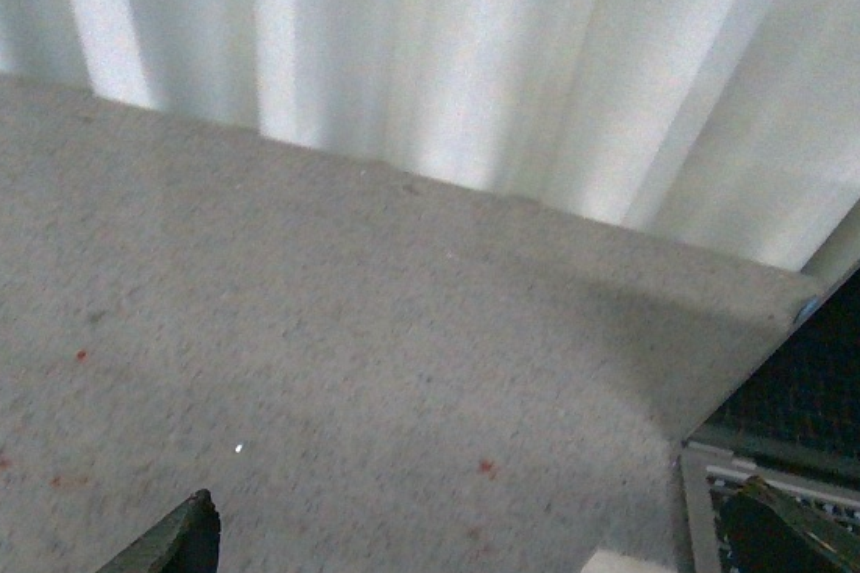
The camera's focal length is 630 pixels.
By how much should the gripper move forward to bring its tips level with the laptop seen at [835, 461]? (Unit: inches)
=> 8.0 in
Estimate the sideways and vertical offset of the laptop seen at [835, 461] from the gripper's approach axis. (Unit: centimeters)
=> 23.3 cm to the right / 15.0 cm down
